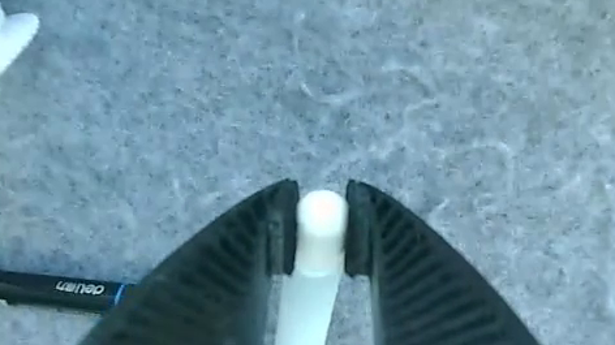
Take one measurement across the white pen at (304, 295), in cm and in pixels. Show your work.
True span: about 1.3 cm
Opposite edges: (281, 290), (334, 302)
Span in the image = sqrt((334 - 281)^2 + (302 - 290)^2) = 54 px
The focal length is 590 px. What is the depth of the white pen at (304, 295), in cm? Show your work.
Depth = focal length * true span / span in the image = 590 * 1.3 / 54 = 14.2 cm
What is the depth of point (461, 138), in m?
0.18
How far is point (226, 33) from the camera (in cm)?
17.5
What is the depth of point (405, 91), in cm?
17.4
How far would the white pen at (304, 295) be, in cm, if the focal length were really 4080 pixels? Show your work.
Depth = focal length * true span / span in the image = 4080 * 1.3 / 54 = 98.2 cm
